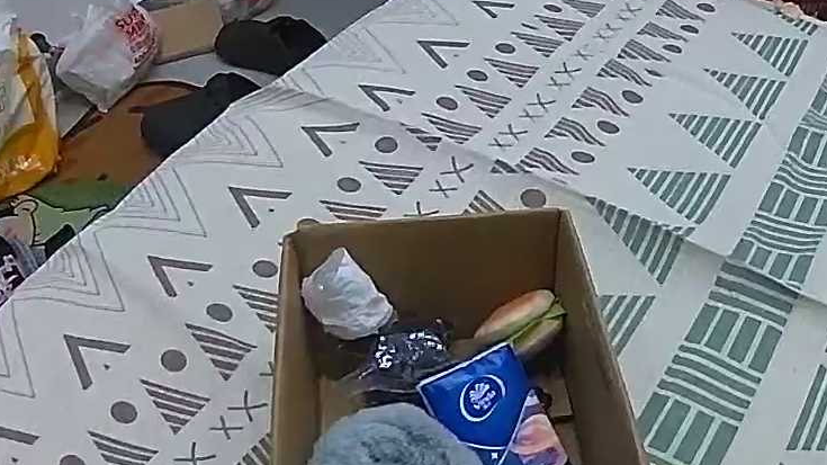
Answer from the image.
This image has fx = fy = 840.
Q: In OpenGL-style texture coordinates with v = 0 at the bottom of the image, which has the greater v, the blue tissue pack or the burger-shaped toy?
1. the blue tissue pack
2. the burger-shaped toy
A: 2.
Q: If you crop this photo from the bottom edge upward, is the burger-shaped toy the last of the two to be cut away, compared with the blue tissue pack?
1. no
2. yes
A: 2.
